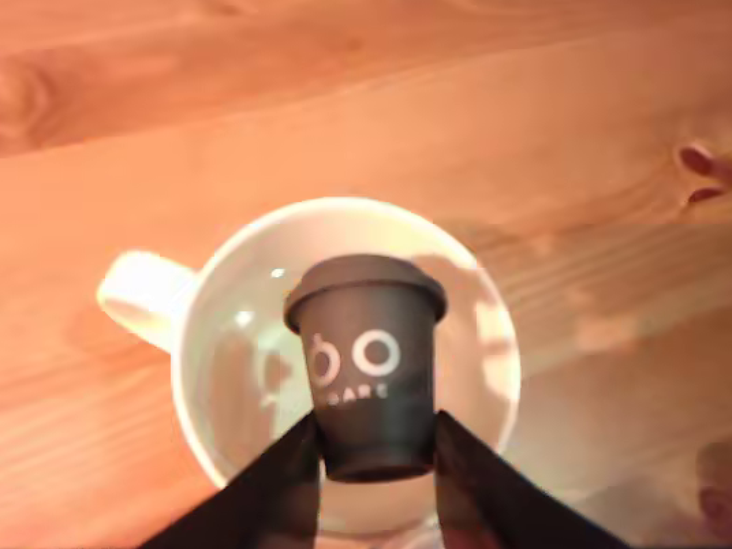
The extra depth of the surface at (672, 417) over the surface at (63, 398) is 4cm.
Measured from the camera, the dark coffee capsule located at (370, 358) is 12cm away.
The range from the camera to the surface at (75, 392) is 20cm.
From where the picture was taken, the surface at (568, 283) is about 25cm away.
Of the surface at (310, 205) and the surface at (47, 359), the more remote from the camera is the surface at (47, 359).
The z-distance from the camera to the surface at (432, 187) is 26cm.
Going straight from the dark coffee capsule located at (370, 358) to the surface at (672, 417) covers 17cm.
